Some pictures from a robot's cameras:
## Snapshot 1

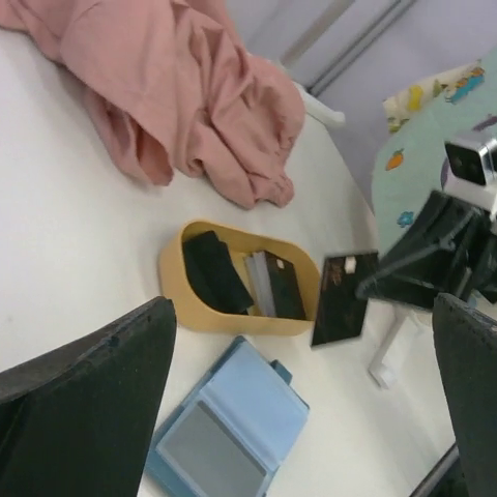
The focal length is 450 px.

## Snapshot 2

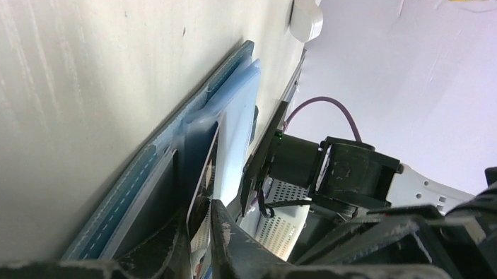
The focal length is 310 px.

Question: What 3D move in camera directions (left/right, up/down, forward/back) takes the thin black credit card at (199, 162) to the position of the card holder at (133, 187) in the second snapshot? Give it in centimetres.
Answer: left: 1.9 centimetres, down: 0.8 centimetres, back: 3.2 centimetres

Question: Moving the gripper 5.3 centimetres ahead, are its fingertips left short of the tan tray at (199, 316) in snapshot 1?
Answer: yep

